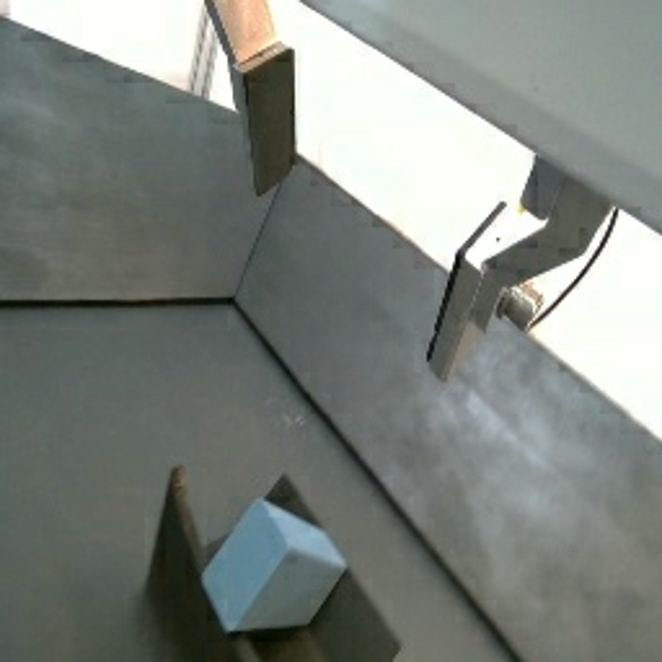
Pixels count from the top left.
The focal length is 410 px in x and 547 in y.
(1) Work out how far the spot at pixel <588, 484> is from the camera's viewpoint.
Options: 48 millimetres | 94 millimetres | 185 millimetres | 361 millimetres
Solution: 361 millimetres
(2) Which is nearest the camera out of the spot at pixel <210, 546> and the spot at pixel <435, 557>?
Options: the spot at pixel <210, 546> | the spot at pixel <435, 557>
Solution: the spot at pixel <210, 546>
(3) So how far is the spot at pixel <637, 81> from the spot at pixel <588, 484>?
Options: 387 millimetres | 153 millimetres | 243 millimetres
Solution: 387 millimetres
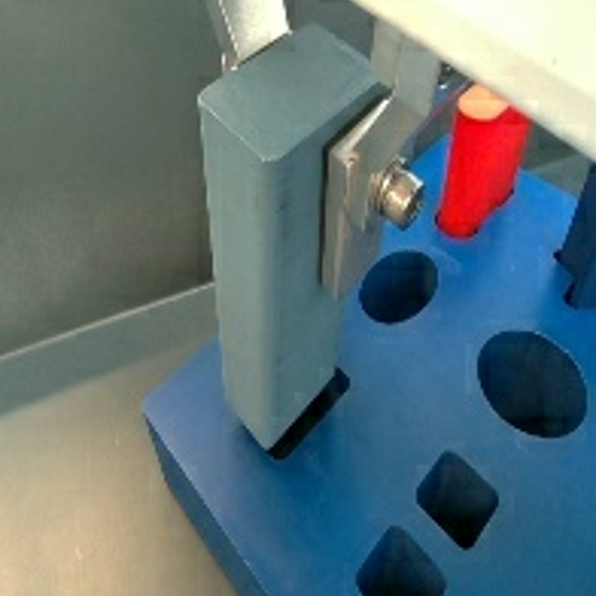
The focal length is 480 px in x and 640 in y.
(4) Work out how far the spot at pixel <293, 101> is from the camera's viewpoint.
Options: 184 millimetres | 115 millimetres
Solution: 115 millimetres
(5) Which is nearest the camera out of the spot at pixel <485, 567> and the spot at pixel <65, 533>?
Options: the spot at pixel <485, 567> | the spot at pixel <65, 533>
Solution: the spot at pixel <485, 567>
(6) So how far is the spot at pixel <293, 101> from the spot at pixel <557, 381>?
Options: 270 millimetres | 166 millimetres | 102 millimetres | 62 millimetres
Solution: 166 millimetres
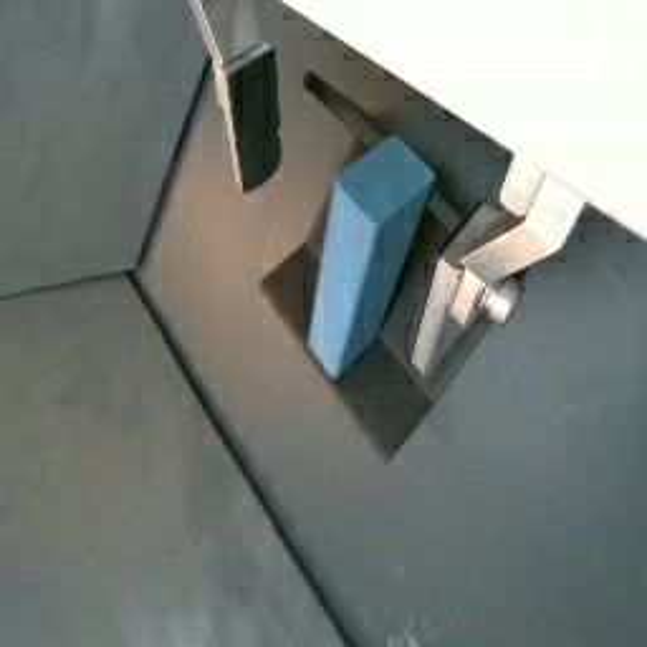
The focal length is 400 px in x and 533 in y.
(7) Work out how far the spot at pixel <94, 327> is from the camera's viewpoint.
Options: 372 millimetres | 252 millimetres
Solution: 372 millimetres
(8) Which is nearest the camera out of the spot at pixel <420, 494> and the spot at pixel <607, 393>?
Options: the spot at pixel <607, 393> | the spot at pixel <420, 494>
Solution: the spot at pixel <607, 393>
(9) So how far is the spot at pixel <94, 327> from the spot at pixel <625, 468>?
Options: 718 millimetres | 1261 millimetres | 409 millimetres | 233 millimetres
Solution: 409 millimetres
